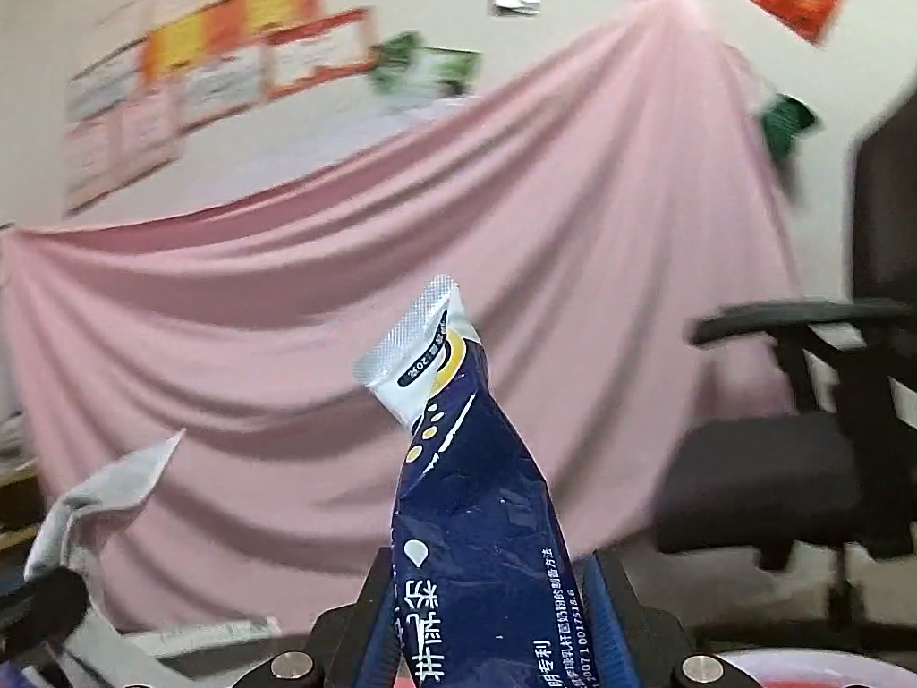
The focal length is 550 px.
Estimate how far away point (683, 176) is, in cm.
101.0
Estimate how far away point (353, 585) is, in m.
1.08
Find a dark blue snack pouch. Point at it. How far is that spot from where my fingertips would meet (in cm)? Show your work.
Where the fingertips would meet: pixel (495, 571), depth ≈ 12.9 cm
Dark blue snack pouch: pixel (487, 565), depth ≈ 10.6 cm
Ahead = object depth − fingertip depth = 10.6 − 12.9 = -2.3 cm
Right of the fingertips ≈ -0.2 cm
Down from the fingertips ≈ -0.8 cm
Distance = √(ahead² + right² + down²) = √((-2.3)² + (-0.2)² + (-0.8)²) = 2.4 cm
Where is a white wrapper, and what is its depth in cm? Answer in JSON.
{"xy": [93, 512], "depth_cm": 14.0}
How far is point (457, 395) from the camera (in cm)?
13.1
